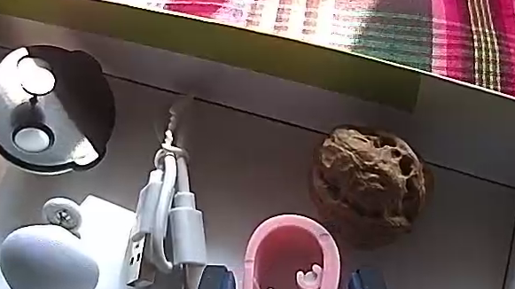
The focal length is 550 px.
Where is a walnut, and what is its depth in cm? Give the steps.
Pixel: (370, 186)
Opposite edges: (360, 247), (377, 130)
Size in the image = √((377 − 360)² + (247 − 130)²) = 118 px
Physical size ≈ 2.8 cm
Depth = focal length × physical size / size in the image = 550 × 2.8 / 118 = 13.1 cm
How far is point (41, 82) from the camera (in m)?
0.155
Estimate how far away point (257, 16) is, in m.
0.195
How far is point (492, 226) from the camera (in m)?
0.140
